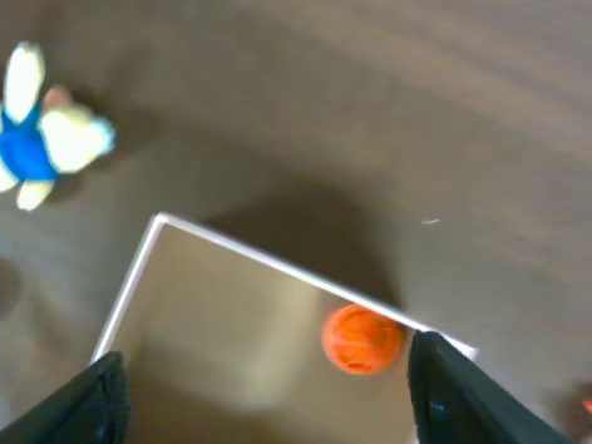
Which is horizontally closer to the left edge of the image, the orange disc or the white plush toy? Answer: the white plush toy
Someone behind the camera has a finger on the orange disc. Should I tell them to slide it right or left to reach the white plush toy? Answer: left
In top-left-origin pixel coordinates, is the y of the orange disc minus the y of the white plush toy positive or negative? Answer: positive
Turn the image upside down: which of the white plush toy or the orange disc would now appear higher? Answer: the orange disc
